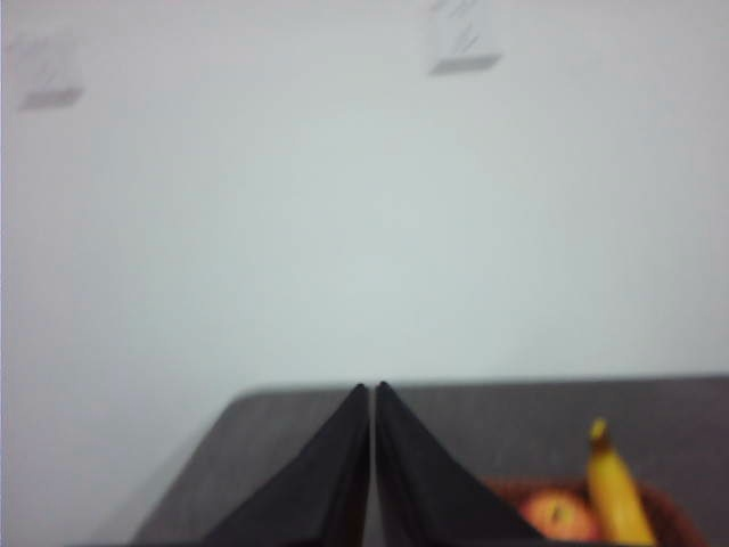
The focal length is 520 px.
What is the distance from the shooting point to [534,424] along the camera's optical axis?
659mm

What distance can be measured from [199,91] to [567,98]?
0.49 m

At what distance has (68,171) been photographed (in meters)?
0.72

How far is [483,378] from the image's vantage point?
2.539 feet

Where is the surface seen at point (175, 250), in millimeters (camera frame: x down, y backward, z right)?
(-34, -739, -281)

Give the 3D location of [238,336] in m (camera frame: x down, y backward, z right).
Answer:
(0.092, -0.763, -0.198)

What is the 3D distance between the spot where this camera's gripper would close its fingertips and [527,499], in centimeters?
37.2

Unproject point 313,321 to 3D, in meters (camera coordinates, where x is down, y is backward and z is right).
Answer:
(0.070, -0.757, -0.087)

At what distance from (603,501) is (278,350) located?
48.5 cm

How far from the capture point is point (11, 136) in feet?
2.32

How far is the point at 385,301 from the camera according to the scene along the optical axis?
749mm

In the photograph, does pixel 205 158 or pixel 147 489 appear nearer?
pixel 205 158

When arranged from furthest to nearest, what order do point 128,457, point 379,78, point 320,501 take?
point 128,457, point 379,78, point 320,501

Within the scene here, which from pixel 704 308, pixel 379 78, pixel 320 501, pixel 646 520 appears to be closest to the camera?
pixel 320 501

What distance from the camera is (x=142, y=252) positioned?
29.14 inches

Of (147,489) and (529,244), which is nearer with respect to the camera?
(529,244)

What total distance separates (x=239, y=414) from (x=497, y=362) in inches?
14.95

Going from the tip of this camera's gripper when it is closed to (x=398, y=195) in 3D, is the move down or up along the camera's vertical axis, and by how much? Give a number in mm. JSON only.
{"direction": "up", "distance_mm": 140}

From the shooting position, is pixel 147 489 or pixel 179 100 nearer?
pixel 179 100

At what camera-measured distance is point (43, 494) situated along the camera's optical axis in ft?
2.67

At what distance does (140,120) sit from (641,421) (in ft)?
2.50

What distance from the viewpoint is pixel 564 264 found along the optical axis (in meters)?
0.73

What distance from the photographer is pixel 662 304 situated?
747mm

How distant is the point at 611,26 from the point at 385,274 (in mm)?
440

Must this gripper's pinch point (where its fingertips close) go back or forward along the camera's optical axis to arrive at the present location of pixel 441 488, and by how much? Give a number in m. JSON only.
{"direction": "back", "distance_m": 0.046}

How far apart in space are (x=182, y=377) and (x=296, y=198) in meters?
0.32

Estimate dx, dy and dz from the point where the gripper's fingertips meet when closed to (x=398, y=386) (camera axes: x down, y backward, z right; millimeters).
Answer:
(140, -656, 37)
